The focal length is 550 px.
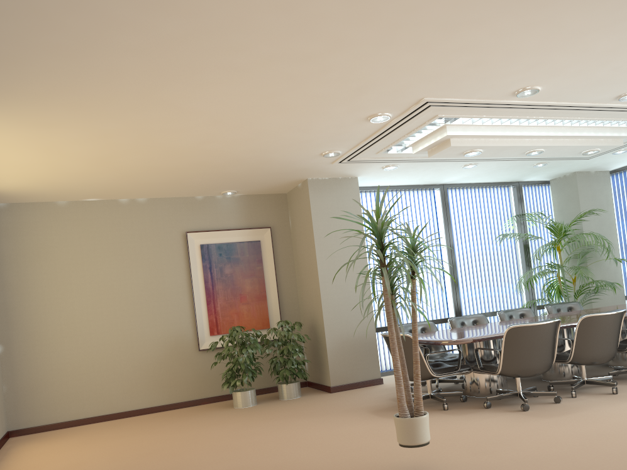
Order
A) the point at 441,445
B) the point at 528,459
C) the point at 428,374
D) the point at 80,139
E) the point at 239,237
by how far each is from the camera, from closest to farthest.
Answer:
the point at 528,459 < the point at 441,445 < the point at 80,139 < the point at 428,374 < the point at 239,237

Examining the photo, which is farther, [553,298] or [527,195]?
[527,195]

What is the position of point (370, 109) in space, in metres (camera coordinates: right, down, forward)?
(0.54, -1.18, 5.40)

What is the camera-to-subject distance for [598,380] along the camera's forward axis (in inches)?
227

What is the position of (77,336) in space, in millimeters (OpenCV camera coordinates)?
(-3194, 1369, 7379)

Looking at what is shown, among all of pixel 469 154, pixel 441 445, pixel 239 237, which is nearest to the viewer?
pixel 441 445

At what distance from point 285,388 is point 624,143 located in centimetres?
590

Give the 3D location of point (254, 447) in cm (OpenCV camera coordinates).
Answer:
(-55, 198, 502)

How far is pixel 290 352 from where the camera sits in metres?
7.56

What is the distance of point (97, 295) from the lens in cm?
756

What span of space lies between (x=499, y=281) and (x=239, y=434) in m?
5.99

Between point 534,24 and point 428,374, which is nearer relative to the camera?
point 534,24

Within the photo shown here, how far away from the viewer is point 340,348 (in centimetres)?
773

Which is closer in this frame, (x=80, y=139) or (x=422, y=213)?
(x=80, y=139)

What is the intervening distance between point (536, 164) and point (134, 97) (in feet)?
21.3

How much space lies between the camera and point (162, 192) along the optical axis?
778 centimetres

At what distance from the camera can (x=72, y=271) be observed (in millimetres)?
7499

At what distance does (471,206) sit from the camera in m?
9.86

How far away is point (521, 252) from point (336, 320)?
421 cm

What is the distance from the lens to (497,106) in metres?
5.71

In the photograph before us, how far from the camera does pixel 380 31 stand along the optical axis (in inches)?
153

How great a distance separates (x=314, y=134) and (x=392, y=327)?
9.07 ft

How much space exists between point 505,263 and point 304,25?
24.4 feet
